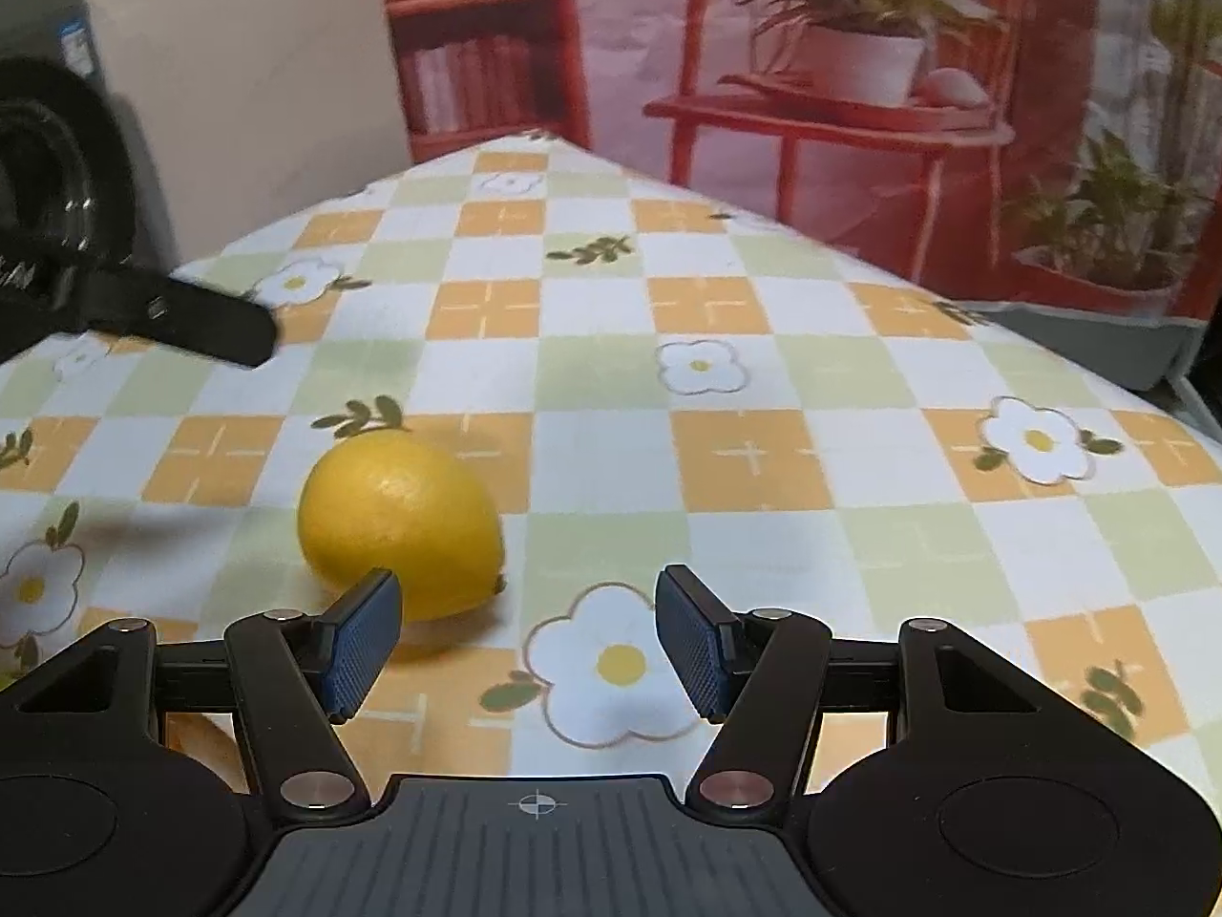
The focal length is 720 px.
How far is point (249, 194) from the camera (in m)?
1.17
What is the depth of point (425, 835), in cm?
5.1
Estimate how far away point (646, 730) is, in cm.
18.1
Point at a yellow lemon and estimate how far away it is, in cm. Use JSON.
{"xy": [400, 525], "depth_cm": 19.1}
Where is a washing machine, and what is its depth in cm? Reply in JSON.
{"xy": [18, 147], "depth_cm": 88.8}
